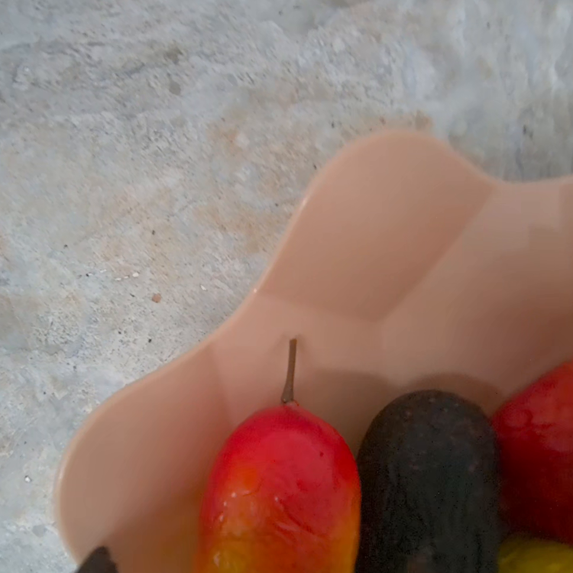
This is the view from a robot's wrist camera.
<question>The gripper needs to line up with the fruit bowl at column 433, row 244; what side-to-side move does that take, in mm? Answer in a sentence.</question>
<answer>Relative to the jaws, the side-to-side position of the fruit bowl at column 433, row 244 is 45 millimetres to the right.</answer>
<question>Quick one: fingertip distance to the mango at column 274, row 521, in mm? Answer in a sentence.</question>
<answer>From the fingertips, the distance to the mango at column 274, row 521 comes to 10 millimetres.</answer>
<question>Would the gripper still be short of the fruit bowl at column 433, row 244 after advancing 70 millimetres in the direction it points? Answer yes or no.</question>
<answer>no</answer>
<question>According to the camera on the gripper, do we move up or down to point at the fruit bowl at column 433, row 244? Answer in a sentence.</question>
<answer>For the fingers to point right at the fruit bowl at column 433, row 244, the wrist-cam view says move up.</answer>
